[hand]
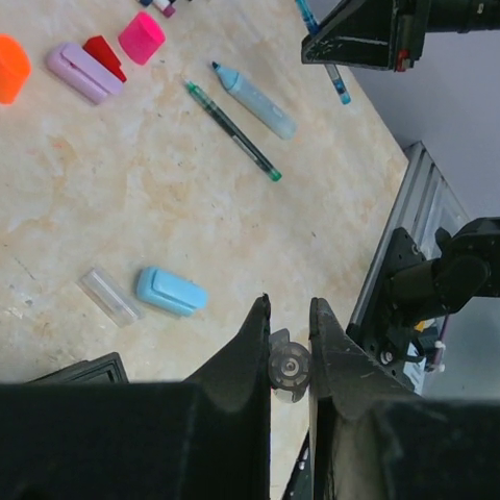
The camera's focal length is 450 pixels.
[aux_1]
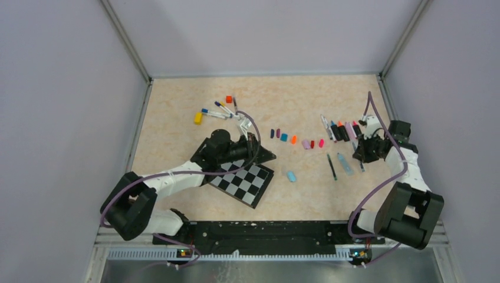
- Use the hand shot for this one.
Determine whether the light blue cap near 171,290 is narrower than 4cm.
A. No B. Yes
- B.
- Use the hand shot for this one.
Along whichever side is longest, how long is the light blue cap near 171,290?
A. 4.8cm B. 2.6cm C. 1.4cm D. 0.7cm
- A.
